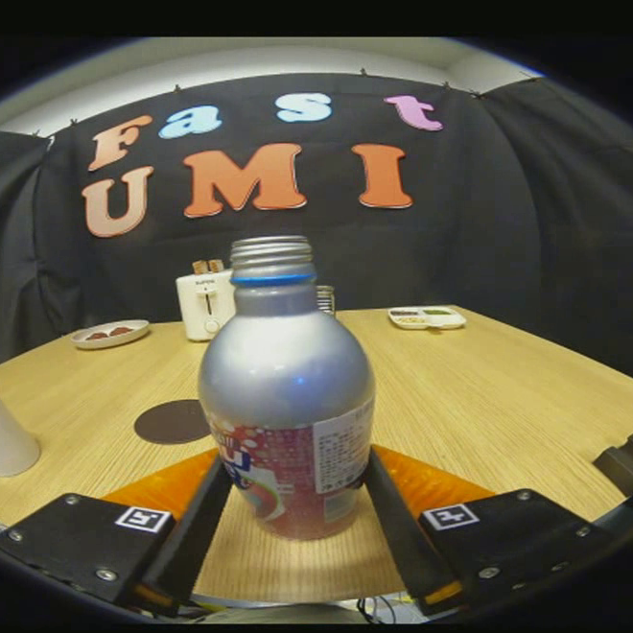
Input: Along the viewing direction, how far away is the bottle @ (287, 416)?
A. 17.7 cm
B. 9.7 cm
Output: B
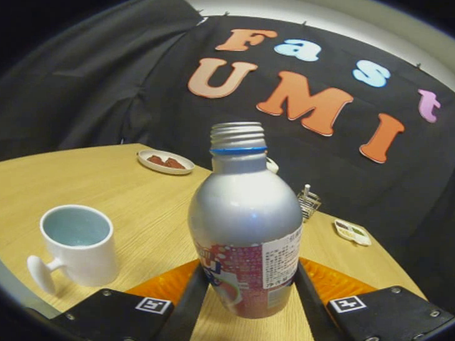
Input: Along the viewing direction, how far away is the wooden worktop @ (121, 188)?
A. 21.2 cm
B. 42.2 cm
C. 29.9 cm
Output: B
